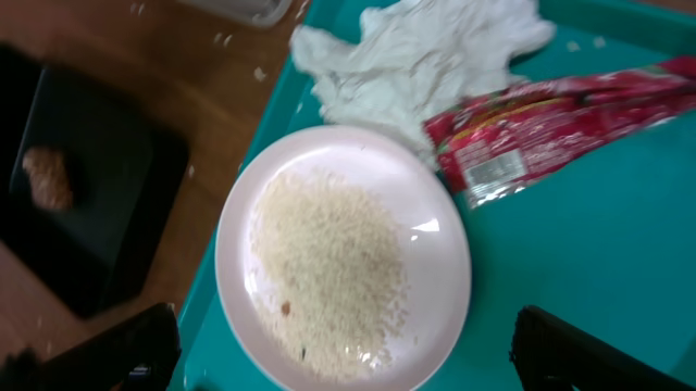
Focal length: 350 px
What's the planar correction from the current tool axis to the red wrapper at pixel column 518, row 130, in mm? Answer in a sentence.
The alignment correction needed for the red wrapper at pixel column 518, row 130 in the gripper's own frame is 96 mm to the right and 22 mm up.
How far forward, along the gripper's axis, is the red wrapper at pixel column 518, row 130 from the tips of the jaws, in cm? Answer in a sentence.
The along-axis distance from the fingertips to the red wrapper at pixel column 518, row 130 works out to 12.1 cm.
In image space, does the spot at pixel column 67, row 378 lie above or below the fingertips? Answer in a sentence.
In the image, the spot at pixel column 67, row 378 is below the fingertips.
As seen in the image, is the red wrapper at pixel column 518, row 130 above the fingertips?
Yes.
